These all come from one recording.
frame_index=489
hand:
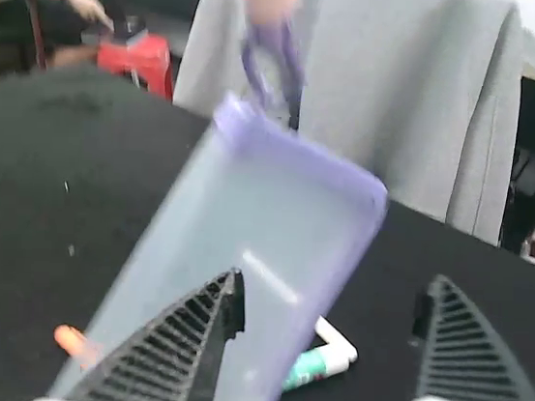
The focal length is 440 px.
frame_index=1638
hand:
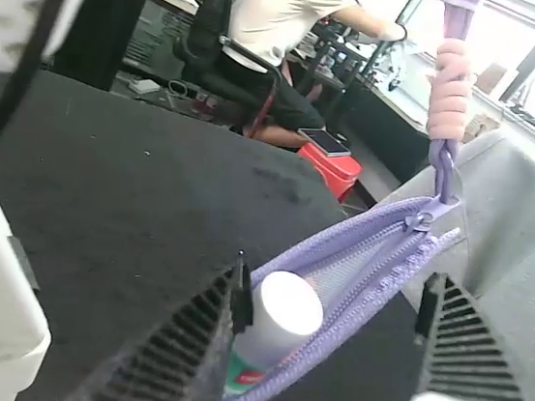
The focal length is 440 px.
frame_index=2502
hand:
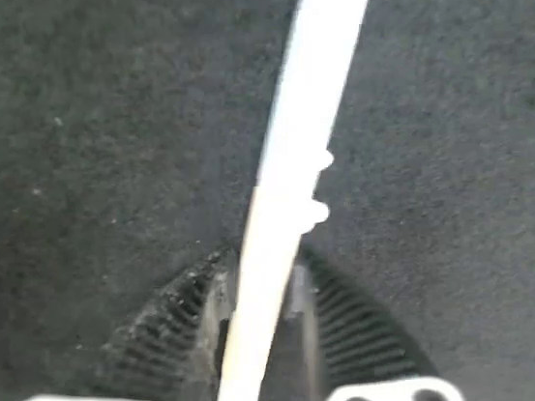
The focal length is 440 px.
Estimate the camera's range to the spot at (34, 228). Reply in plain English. The depth is 10.8 cm.
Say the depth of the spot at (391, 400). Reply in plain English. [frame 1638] I'd say 37.6 cm.
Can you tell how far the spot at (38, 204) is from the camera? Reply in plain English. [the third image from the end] The camera is 43.3 cm from the spot at (38, 204).
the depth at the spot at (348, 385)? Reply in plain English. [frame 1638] Roughly 36.3 cm.
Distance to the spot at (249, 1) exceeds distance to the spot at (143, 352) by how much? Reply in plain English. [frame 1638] By about 146.8 cm.
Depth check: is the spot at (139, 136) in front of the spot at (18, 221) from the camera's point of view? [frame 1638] No
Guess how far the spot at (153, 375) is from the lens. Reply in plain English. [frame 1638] It's 9.0 cm away.
